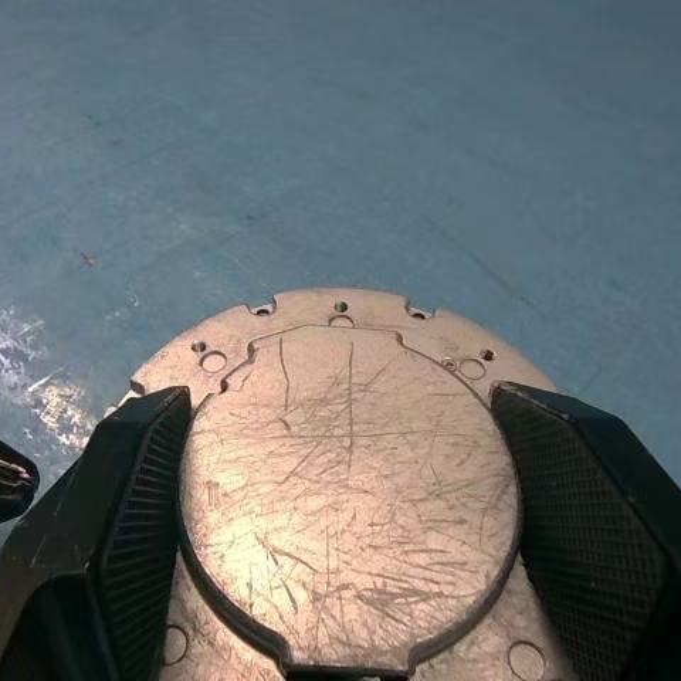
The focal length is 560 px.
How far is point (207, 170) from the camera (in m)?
0.229
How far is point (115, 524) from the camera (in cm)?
6.7
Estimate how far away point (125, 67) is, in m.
0.287
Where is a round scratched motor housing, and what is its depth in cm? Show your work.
Location: (351, 504)
Edges: (180, 502), (515, 479)
Span in pixels = √((515 - 180)² + (502 - 479)²) = 336 px
Real span ≈ 5.4 cm
Distance = focal length · real span / span in pixels = 560 · 5.4 / 336 = 9.0 cm
